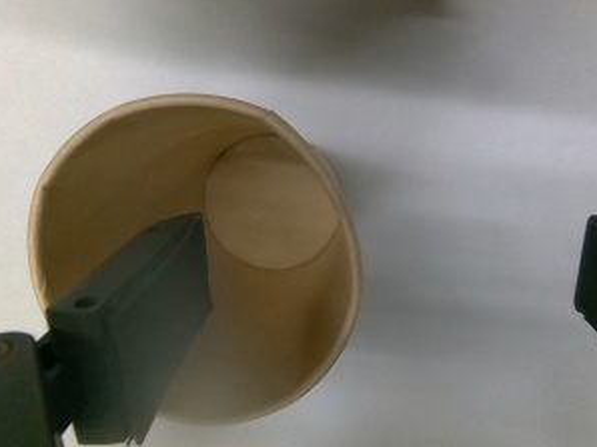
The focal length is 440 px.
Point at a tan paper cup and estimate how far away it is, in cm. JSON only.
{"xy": [183, 153], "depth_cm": 13.7}
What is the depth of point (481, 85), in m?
0.158
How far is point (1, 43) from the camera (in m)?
0.164
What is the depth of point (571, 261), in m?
0.168
